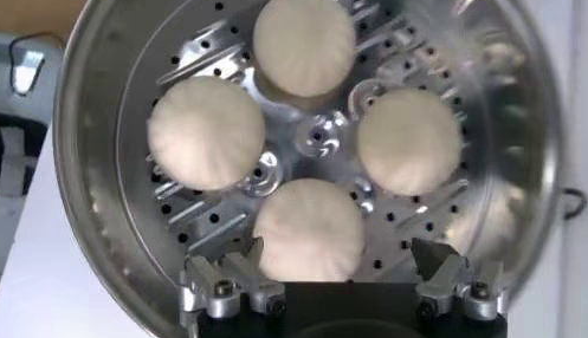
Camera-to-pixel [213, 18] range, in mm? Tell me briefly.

The camera sees pixel [213, 18] at a depth of 296 mm.

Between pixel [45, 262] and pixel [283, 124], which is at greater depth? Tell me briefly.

Of pixel [45, 262] and pixel [283, 124], the one sitting further away is pixel [45, 262].

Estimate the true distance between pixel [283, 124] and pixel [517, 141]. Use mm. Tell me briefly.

The actual distance between pixel [283, 124] and pixel [517, 141] is close to 163 mm.

